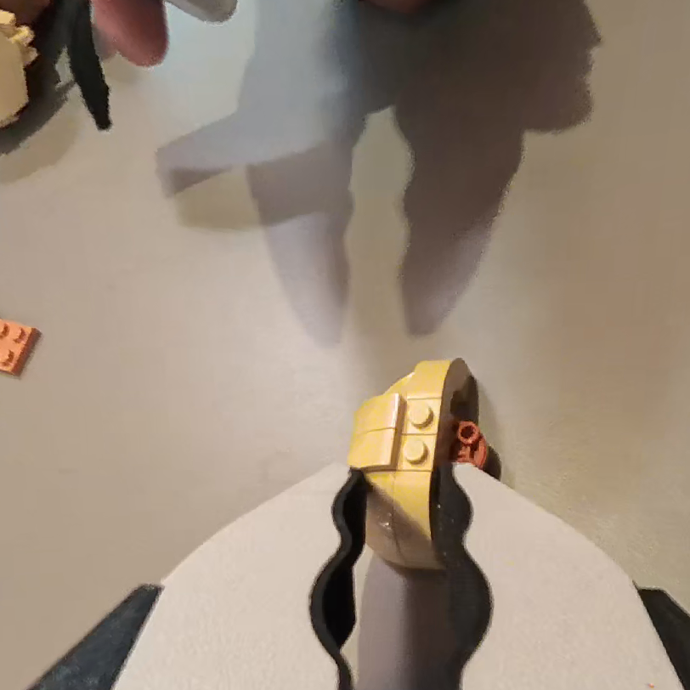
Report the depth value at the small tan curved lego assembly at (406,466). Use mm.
Roughly 137 millimeters from the viewpoint.
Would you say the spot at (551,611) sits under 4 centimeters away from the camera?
No.
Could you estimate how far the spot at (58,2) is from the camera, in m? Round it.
Somewhere near 0.33 meters.
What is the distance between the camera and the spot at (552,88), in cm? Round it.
The spot at (552,88) sits about 20 centimeters away.
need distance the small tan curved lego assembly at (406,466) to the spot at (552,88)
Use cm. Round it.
I get 12 centimeters.
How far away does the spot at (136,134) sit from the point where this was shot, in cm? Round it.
It's 27 centimeters away.
